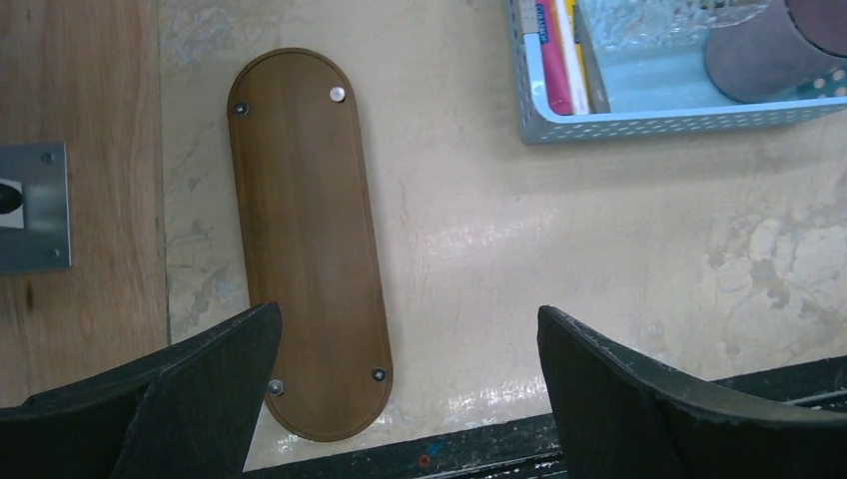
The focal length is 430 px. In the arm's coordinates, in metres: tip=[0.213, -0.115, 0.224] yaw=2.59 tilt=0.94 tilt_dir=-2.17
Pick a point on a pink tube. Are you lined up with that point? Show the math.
Pink tube: at (551, 49)
Spot straight below the gripper: (402, 296)
Offset right in the picture ≈ 0.118 m
Offset up in the picture ≈ 0.198 m
Picture right, in the arm's axes = (cos(yaw), sin(yaw)) = (cos(2.59), sin(2.59)) = (-0.852, 0.524)
Picture up, in the arm's axes = (-sin(yaw), cos(yaw)) = (-0.524, -0.852)
Move = offset right × picture right + offset up × picture up = 0.118 × (-0.852, 0.524) + 0.198 × (-0.524, -0.852) = (-0.204, -0.107) m
Target = tip + move = (0.213, -0.115) + (-0.204, -0.107) = (0.009, -0.222) m
Length of the move = √((-0.204)² + (-0.107)²) = 0.230 m
Lined up (within 0.02 m)? 0.230 ≥ 0.02, so no
